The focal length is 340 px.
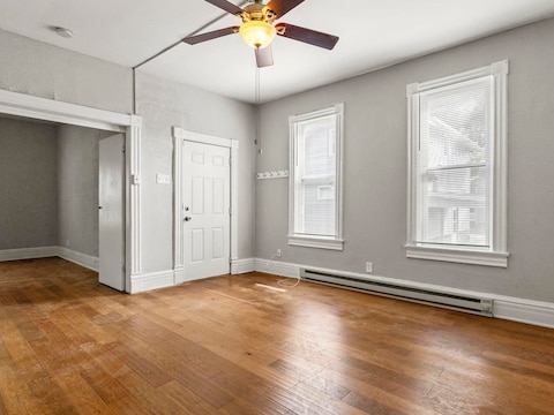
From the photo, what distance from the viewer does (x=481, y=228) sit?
137 inches

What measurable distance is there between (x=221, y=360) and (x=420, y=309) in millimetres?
2267

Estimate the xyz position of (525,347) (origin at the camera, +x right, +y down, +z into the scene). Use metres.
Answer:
(1.98, 1.12, 2.58)

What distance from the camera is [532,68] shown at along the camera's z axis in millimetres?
3091

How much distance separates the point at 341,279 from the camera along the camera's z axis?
4611 mm

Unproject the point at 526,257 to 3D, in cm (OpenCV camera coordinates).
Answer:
(242, 48, 313)

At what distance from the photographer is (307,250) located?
5.13 meters

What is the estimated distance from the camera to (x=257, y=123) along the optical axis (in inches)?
234

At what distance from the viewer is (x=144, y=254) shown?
15.1 feet

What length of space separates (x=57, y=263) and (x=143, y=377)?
18.9 feet

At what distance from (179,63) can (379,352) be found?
3928 millimetres

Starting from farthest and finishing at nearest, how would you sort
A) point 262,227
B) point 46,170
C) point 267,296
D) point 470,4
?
1. point 46,170
2. point 262,227
3. point 267,296
4. point 470,4

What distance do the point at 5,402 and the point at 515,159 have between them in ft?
14.3

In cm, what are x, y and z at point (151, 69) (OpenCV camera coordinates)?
(-162, -180, 448)

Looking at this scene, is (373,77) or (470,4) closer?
(470,4)

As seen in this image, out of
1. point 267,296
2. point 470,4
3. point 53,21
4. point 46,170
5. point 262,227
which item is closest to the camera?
point 470,4

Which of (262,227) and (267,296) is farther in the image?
(262,227)

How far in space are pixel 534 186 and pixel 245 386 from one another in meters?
3.12

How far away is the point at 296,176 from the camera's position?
5335mm

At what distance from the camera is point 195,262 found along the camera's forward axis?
17.0ft

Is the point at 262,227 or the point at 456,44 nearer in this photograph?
the point at 456,44

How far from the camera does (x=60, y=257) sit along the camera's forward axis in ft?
24.9

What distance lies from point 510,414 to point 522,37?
10.8 ft
